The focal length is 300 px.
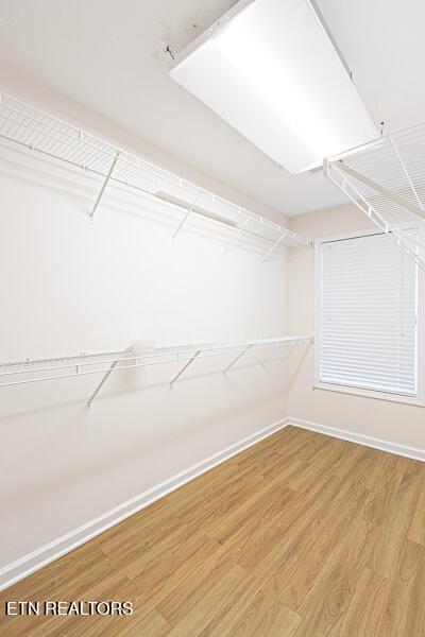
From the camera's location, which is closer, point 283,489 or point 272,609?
point 272,609

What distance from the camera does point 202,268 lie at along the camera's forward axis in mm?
2307

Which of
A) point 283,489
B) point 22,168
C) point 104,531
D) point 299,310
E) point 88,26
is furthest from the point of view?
point 299,310

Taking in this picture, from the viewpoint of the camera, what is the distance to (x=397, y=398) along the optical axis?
2.68 m

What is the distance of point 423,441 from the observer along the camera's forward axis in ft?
8.39

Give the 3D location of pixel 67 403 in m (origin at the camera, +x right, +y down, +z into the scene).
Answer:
(-0.76, 0.45, 1.57)

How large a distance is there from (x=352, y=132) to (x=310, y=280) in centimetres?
188

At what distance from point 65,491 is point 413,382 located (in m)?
2.78

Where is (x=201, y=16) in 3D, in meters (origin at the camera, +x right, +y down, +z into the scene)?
(-0.04, -1.11, 1.10)

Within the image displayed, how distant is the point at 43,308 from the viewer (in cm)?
147

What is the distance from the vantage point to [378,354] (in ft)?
9.22

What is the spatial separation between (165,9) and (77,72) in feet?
1.81

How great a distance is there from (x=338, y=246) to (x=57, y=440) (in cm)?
292

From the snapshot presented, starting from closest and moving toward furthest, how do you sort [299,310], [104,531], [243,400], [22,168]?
[22,168] → [104,531] → [243,400] → [299,310]

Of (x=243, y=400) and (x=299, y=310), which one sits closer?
(x=243, y=400)

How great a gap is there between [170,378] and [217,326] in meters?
0.60

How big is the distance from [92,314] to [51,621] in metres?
1.33

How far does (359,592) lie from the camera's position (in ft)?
4.39

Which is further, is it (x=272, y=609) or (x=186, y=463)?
(x=186, y=463)

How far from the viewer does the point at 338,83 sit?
1.17 metres

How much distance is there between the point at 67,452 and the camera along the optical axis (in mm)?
1569

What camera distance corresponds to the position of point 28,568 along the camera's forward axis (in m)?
1.42

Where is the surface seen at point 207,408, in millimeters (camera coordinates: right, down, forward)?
(-38, 717, 2387)
